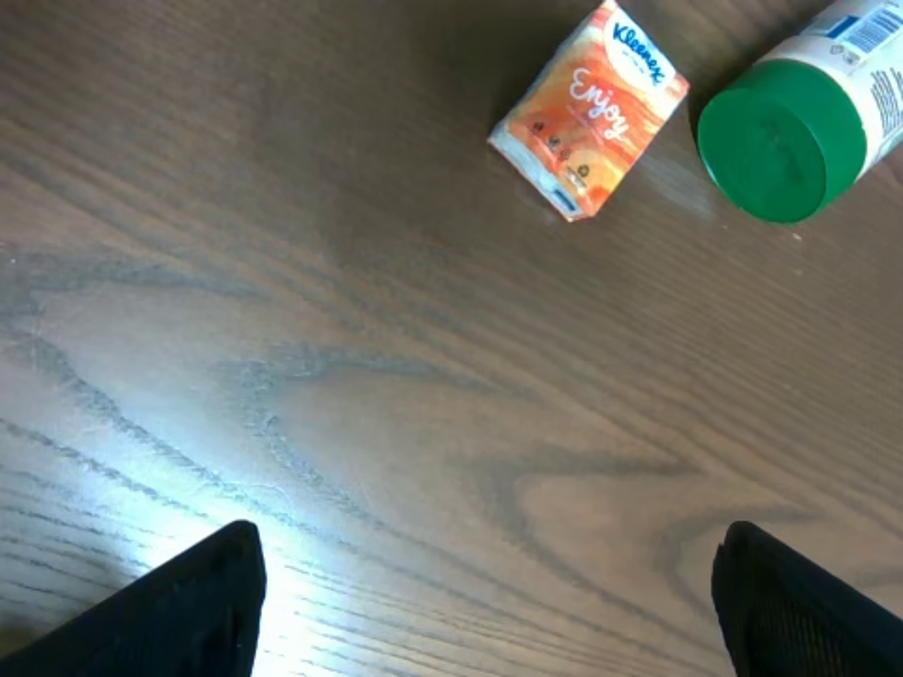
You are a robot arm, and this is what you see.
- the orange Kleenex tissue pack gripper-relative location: Right by 36 mm, up by 40 mm and forward by 178 mm.
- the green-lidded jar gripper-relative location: Right by 122 mm, up by 44 mm and forward by 175 mm.
